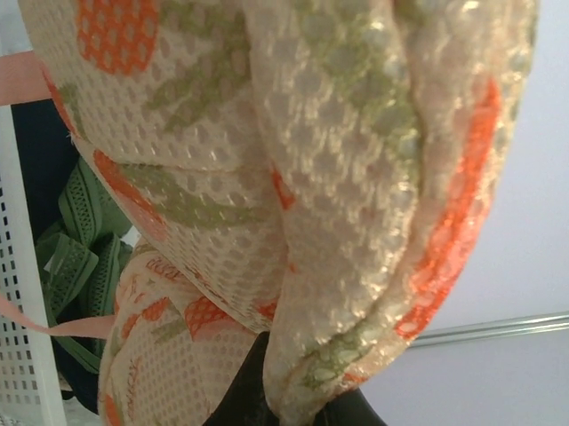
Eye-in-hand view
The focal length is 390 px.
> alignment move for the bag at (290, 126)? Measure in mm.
left by 1; up by 59
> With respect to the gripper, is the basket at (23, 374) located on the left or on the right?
left
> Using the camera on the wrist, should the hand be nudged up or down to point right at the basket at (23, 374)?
down
